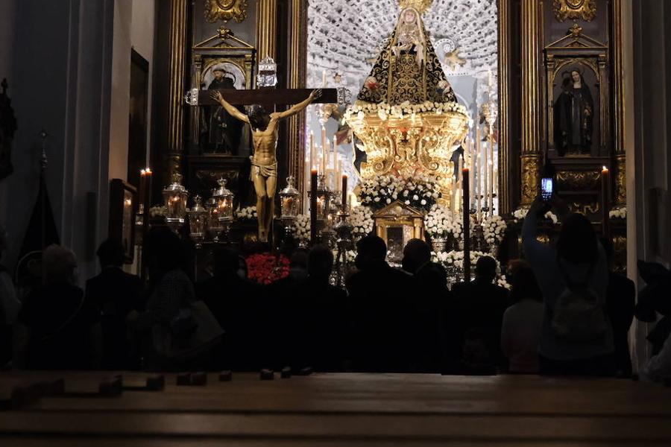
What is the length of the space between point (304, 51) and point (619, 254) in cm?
537

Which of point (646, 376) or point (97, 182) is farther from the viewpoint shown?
point (97, 182)

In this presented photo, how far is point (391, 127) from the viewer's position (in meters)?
18.3

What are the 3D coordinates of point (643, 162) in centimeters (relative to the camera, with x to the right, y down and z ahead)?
(243, -48, 1010)

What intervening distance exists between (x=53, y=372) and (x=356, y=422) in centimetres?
285

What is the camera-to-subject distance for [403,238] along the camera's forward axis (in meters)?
15.4

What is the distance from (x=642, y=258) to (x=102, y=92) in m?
4.69

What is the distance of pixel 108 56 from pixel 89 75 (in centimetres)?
25

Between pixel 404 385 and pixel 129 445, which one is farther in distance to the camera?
pixel 404 385

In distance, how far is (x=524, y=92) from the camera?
58.1ft

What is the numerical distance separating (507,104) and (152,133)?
194 inches

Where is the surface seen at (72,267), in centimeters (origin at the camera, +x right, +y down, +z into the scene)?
(-121, 20, 603)

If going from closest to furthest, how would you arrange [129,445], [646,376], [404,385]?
[129,445], [404,385], [646,376]

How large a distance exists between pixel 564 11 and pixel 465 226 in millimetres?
9771

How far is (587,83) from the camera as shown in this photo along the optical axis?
17.7 metres

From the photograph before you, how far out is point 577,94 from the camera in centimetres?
1759

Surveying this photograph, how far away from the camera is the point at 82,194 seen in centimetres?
1079

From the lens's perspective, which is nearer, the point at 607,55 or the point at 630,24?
the point at 630,24

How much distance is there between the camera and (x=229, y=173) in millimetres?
17855

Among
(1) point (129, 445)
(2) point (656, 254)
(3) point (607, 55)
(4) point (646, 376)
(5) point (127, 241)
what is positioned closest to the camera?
(1) point (129, 445)

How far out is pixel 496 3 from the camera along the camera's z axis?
19.4 metres

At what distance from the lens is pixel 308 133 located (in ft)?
61.4

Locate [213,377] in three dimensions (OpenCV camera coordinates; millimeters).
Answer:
(-389, 492, 4178)
